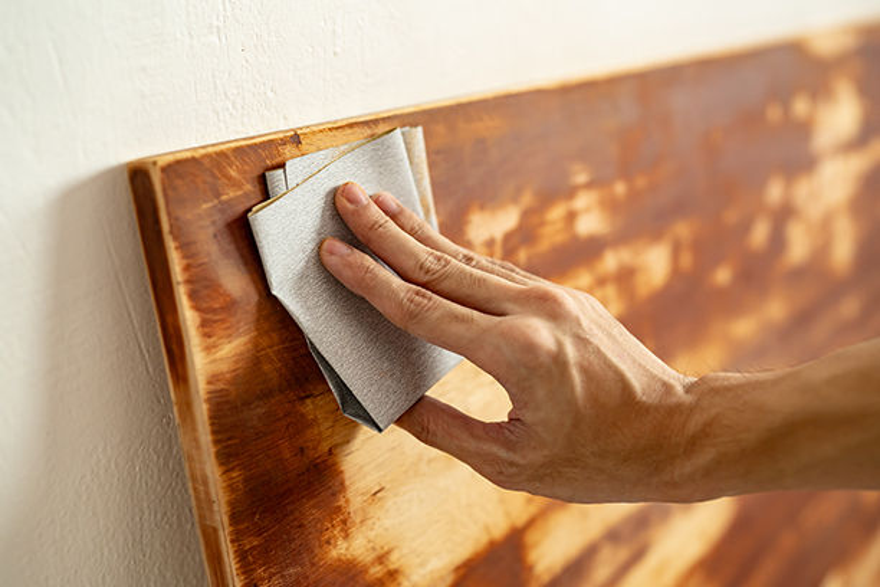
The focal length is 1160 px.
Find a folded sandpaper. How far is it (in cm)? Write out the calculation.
Position in the image: (321, 299)
Edge pixels: (327, 150), (376, 429)
Apparent span = sqrt((376 - 327)^2 + (429 - 150)^2) = 283 px
Actual span: about 12.5 cm
Depth = focal length * actual span / apparent span = 1160 * 12.5 / 283 = 51.2 cm
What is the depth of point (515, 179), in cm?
62.6
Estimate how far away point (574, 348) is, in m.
0.501
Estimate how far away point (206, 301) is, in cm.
48.0
